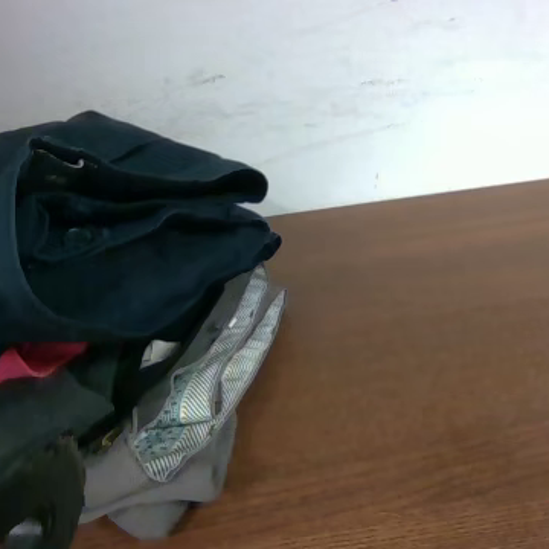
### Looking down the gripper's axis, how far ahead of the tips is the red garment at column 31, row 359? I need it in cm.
About 13.8 centimetres

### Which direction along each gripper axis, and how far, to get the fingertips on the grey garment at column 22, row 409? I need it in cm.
15.0 centimetres to the left, 9.3 centimetres down and 11.7 centimetres forward

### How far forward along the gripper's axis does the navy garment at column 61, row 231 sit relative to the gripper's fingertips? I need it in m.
About 0.173 metres

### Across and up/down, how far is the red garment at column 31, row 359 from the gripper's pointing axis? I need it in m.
0.153 metres to the left and 0.079 metres down

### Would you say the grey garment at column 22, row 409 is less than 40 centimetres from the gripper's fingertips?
Yes

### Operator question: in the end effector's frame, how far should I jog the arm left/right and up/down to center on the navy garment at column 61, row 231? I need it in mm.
140 millimetres to the left and 21 millimetres down

